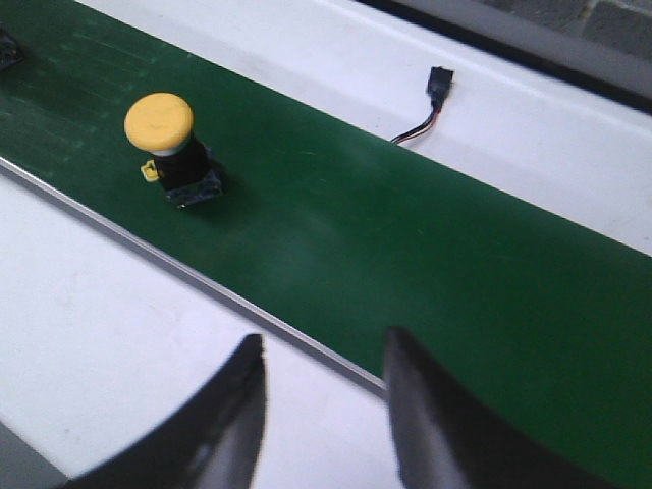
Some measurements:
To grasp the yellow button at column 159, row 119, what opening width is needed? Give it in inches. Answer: That'd be about 1.4 inches.
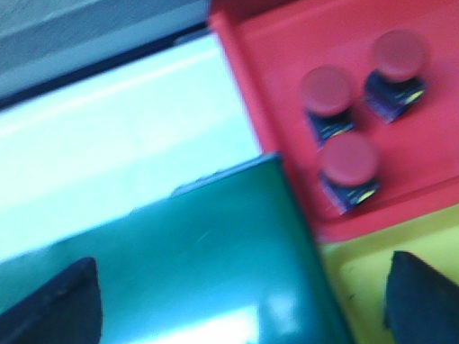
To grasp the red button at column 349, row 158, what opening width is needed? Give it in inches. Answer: That'd be about 1.4 inches.
